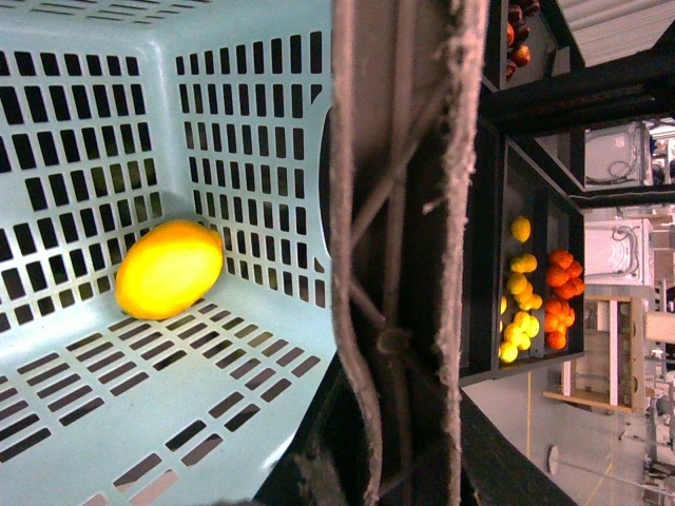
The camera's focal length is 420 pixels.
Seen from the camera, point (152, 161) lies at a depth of 16.0 cm.
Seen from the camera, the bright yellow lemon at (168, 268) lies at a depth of 14.8 cm.
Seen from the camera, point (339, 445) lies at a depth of 6.1 cm.
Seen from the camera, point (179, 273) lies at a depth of 15.1 cm.
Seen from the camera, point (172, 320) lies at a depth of 15.7 cm.
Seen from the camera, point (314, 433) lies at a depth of 6.2 cm.
